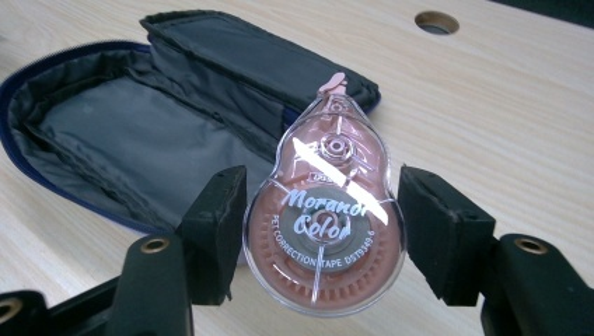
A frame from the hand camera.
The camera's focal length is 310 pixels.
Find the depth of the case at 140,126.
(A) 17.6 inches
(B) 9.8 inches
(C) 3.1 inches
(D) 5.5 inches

B

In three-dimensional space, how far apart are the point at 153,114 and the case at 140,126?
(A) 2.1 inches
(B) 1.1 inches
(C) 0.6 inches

C

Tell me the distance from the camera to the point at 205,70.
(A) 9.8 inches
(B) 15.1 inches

A

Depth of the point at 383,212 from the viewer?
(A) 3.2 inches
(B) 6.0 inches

A

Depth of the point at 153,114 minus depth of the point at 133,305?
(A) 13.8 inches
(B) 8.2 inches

B

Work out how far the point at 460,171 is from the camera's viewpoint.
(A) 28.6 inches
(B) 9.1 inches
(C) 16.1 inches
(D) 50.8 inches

B

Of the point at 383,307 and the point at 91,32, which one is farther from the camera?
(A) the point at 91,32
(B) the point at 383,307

A

